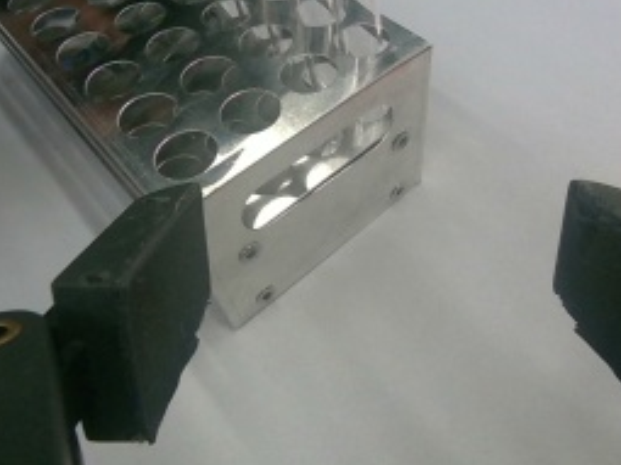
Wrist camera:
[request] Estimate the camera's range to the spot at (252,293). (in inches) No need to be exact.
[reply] 8in.
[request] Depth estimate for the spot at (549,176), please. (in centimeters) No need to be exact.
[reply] 22cm.
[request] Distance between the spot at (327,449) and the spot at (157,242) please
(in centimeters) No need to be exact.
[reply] 12cm.
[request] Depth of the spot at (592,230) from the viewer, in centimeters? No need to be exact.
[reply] 9cm.
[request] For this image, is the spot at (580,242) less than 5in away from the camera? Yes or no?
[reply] Yes.
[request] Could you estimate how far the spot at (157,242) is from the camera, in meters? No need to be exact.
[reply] 0.08m.
